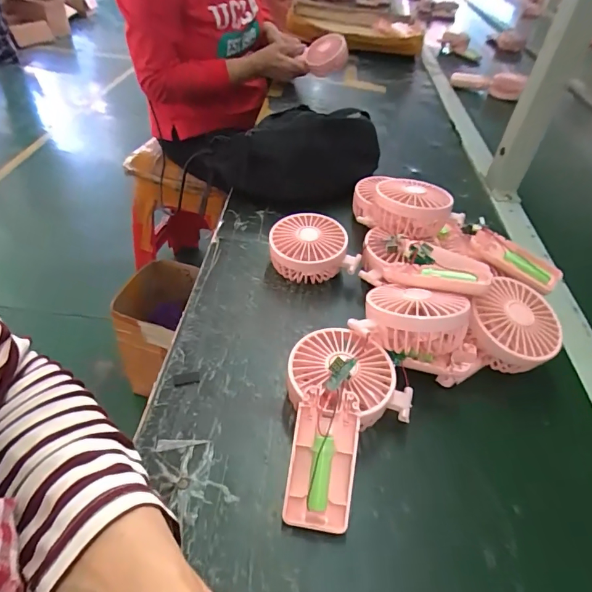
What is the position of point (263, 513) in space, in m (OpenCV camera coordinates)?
(-0.023, 0.157, 0.300)

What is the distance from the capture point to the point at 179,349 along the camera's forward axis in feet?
1.299

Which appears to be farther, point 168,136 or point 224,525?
point 168,136

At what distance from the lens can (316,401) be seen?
0.306 metres

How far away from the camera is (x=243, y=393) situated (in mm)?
370

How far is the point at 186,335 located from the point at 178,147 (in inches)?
27.37

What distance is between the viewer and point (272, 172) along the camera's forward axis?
0.551 metres

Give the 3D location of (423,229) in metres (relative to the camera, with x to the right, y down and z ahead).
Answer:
(0.145, -0.075, 0.468)

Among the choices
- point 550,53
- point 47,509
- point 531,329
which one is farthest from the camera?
point 550,53

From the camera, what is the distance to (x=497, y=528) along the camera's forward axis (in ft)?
0.990

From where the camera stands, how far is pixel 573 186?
1.039 meters

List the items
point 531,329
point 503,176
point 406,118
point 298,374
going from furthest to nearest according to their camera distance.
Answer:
point 406,118, point 503,176, point 531,329, point 298,374

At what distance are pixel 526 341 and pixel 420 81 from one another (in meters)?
0.918

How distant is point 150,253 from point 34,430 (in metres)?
1.000

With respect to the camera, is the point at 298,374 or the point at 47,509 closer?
the point at 47,509

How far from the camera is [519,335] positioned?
0.367 meters

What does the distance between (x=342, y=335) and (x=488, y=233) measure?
0.221 m

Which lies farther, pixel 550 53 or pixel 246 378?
pixel 550 53

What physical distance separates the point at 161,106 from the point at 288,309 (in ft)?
2.153

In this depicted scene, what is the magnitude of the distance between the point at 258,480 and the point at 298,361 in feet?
0.316

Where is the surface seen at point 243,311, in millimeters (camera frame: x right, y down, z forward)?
(-56, 17, 440)

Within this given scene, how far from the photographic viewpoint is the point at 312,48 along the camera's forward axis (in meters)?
0.890

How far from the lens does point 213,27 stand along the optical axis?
843 millimetres
